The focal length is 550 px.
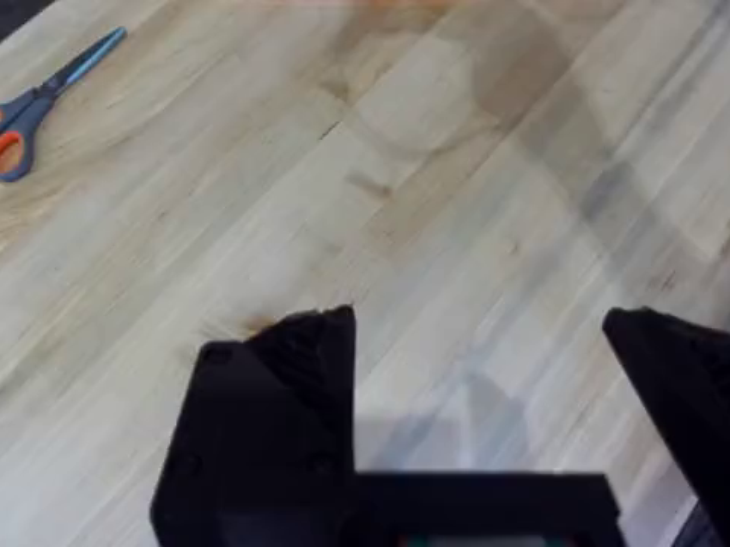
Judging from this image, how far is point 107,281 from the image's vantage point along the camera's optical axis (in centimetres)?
48.4

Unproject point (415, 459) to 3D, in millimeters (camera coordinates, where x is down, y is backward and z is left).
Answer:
(152, -451, -41)

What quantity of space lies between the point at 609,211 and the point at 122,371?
0.462 meters

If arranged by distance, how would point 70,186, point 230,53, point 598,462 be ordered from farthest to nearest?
point 230,53, point 70,186, point 598,462

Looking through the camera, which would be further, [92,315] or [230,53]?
[230,53]

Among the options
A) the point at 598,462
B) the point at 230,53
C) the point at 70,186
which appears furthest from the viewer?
the point at 230,53

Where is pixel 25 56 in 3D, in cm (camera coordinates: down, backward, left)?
(-21.8, -55.2, 34.1)

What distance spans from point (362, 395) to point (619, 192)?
0.313m

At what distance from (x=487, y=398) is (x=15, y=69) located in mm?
553

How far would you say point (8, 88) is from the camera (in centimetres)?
53.9

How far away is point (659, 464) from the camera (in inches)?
18.11

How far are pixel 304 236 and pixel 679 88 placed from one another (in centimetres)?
41.4

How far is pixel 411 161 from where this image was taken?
53.5 centimetres

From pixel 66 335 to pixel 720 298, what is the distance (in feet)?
1.901

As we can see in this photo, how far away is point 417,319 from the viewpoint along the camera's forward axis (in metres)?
0.487

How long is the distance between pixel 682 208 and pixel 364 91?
32.7cm

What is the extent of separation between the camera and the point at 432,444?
0.455 metres

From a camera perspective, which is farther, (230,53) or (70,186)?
(230,53)

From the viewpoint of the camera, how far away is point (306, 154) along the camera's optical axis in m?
0.532

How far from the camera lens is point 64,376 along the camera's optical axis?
17.98 inches

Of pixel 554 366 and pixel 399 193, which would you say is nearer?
pixel 554 366

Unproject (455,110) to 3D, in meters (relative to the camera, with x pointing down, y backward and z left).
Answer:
(-0.163, -0.556, -0.090)

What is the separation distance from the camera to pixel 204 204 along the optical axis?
511 mm
